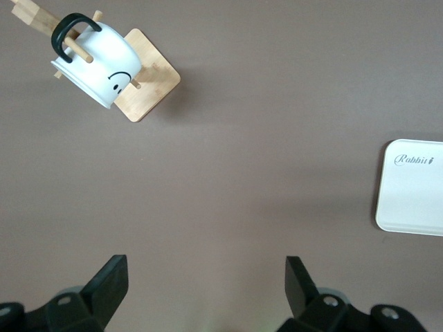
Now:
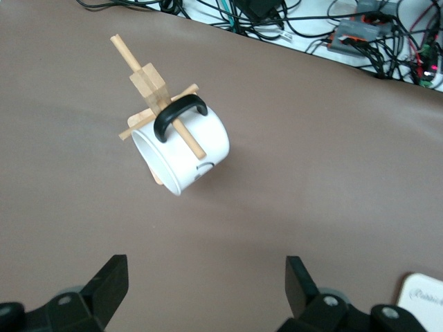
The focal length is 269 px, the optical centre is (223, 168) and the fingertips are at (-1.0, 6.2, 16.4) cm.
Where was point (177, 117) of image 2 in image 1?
[66, 35]
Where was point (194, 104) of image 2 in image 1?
[78, 21]
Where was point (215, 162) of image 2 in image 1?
[131, 72]
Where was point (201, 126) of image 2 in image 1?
[99, 41]
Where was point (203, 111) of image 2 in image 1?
[95, 27]
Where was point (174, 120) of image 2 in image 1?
[64, 39]
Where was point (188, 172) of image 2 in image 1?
[103, 84]
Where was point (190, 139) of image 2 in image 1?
[79, 50]
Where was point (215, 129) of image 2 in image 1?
[113, 41]
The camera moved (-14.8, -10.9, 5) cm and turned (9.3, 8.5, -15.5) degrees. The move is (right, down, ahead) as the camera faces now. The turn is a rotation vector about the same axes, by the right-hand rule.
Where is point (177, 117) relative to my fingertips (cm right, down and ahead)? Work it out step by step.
Same point in image 1: (66, 35)
Lens distortion: small
Corrected for the turn = (66, 35) rotated by (-9.3, -8.5, 15.5) degrees = (61, 34)
Shift in x = 61 − 177 = -116 px
Pixels from centre = 61 − 223 = -162 px
Depth = (focal length × move right − pixels from centre × move ahead) ÷ shift = (269 × (-14.8) − (-162) × 5) ÷ (-116) = (-3981.2 − (-810)) ÷ (-116) = -3171.2 ÷ (-116) = 27.3 cm
Right of the camera = (x − centre x) × depth ÷ focal length = (177 − 223) × 27.3 ÷ 269 = -4.7 cm
Down from the camera = (y − centre y) × depth ÷ focal length = (117 − 168) × 27.3 ÷ 269 = -5.2 cm
From the fingertips = (right, down, depth) − fingertips = (-4.7, -5.2, 27.3) − (-1.0, 6.2, 16.4) = (-3.7, -11.4, 10.9) cm
Is that point where the fingertips would close? no
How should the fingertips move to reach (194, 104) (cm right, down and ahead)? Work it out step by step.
Same point in image 1: (78, 21)
Lens distortion: small
Corrected for the turn = (78, 21) rotated by (-9.3, -8.5, 15.5) degrees = (78, 27)
Shift in x = 78 − 194 = -116 px
Pixels from centre = 78 − 223 = -145 px
Depth = (focal length × move right − pixels from centre × move ahead) ÷ shift = (269 × (-14.8) − (-145) × 5) ÷ (-116) = (-3981.2 − (-725)) ÷ (-116) = -3256.2 ÷ (-116) = 28.1 cm
Right of the camera = (x − centre x) × depth ÷ focal length = (194 − 223) × 28.1 ÷ 269 = -3.0 cm
Down from the camera = (y − centre y) × depth ÷ focal length = (104 − 168) × 28.1 ÷ 269 = -6.7 cm
From the fingertips = (right, down, depth) − fingertips = (-3.0, -6.7, 28.1) − (-1.0, 6.2, 16.4) = (-2.0, -12.9, 11.7) cm
Is that point where the fingertips would close? no
